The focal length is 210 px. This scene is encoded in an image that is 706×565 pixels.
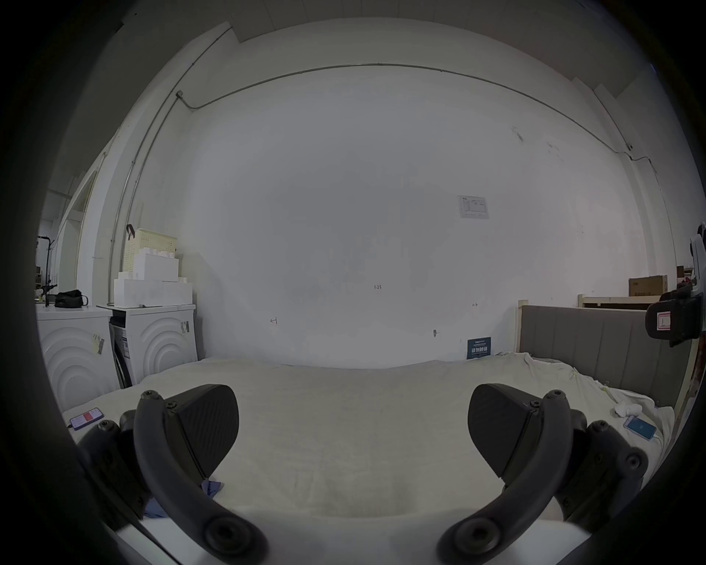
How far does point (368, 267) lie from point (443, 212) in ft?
1.996

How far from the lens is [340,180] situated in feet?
4.114

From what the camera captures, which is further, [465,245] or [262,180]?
[262,180]

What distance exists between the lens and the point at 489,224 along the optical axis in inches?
46.28

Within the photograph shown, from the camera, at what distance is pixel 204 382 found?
72.7cm

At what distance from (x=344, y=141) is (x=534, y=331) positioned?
1737mm

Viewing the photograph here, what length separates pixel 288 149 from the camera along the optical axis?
129.5 centimetres

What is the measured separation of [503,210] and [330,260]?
4.114 ft

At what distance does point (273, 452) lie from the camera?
39.8cm

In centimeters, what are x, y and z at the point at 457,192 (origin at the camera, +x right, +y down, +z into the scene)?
(69.1, -60.2, 120.0)

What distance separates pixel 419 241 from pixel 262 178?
117.3 centimetres

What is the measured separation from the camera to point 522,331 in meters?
0.998

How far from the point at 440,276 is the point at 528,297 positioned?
719mm

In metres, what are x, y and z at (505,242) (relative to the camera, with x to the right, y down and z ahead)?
(1.036, -0.276, 1.161)

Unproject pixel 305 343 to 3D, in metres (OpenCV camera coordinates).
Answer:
(-0.291, 0.369, 1.212)

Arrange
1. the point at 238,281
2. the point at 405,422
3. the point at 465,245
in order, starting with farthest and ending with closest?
the point at 238,281 > the point at 465,245 > the point at 405,422

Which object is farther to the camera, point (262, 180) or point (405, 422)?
point (262, 180)

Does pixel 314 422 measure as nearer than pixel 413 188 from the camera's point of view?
Yes

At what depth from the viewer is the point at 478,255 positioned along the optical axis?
117.3cm

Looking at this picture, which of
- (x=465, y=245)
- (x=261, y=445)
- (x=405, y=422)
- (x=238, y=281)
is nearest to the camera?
(x=261, y=445)

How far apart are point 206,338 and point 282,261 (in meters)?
0.850

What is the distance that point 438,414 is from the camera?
22.50 inches

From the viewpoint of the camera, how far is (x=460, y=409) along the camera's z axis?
575 millimetres
